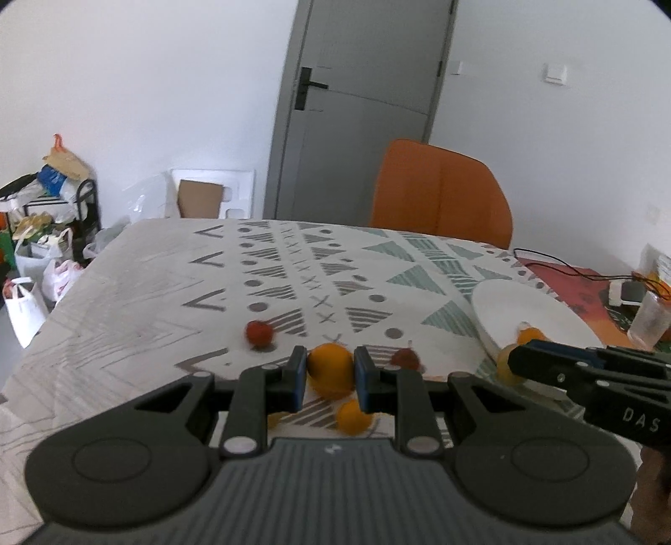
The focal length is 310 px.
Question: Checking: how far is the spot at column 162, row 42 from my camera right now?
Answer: Around 1021 millimeters.

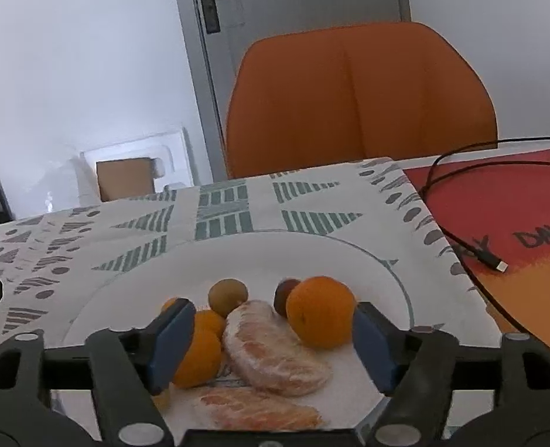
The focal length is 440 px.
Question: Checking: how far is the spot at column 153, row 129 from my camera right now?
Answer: Around 1659 millimeters.

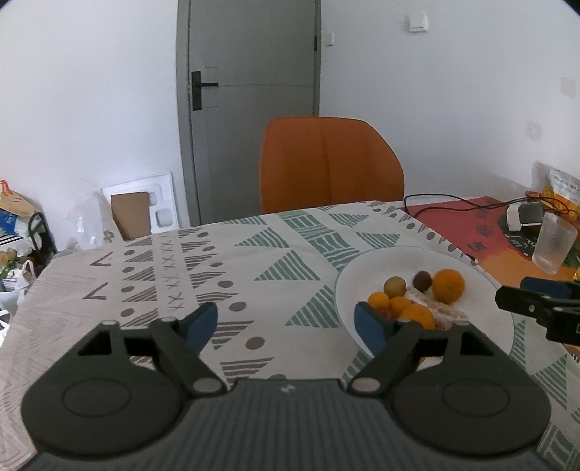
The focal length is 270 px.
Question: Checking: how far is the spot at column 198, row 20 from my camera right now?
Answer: Around 1078 millimeters.

